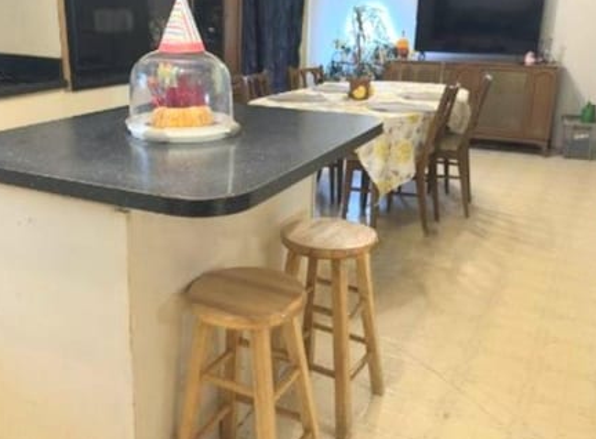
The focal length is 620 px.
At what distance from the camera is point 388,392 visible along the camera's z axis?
87.3 inches

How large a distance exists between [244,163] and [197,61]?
2.07ft

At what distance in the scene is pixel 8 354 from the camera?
1617 millimetres

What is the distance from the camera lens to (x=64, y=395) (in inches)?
61.3

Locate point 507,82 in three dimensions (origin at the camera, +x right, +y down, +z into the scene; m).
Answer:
(1.88, -1.24, 5.68)

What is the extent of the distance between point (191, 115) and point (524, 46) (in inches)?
191

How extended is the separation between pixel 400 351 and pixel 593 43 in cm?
444

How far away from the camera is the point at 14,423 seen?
66.1 inches

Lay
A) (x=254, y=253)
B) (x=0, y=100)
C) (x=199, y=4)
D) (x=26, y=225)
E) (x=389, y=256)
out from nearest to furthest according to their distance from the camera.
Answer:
(x=26, y=225) < (x=254, y=253) < (x=0, y=100) < (x=389, y=256) < (x=199, y=4)

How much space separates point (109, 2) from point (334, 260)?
7.35 ft

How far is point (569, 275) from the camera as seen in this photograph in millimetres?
3229

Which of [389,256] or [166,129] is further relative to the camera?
[389,256]

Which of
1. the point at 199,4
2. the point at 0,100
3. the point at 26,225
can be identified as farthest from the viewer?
the point at 199,4

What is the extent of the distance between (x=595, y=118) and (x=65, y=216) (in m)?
5.42

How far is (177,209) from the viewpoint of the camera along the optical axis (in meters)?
1.18

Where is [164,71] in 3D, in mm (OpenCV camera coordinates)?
(-408, -454, 1855)

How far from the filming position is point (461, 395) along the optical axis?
2.22 meters

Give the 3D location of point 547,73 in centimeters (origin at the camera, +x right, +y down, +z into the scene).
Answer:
(217, -128, 553)

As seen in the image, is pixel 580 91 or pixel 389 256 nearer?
pixel 389 256

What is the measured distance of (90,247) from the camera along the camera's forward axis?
1389 millimetres

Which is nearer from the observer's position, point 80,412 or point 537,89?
point 80,412

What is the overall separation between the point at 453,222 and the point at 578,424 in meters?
1.96

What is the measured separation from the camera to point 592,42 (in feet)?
18.7
